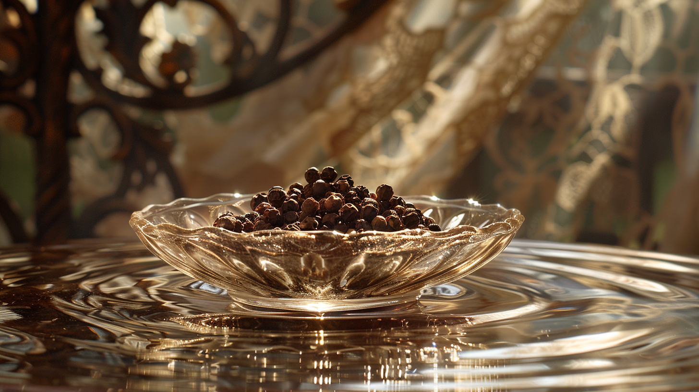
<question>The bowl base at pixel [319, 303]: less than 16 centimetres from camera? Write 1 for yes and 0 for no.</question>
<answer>0</answer>
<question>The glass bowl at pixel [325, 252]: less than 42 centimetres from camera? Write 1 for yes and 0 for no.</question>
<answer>1</answer>
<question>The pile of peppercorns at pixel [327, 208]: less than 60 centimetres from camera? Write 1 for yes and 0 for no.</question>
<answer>1</answer>
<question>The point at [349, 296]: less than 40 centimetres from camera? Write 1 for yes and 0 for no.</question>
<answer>1</answer>
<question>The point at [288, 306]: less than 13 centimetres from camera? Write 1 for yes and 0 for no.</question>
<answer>0</answer>
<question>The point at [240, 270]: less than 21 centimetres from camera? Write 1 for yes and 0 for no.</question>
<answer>0</answer>
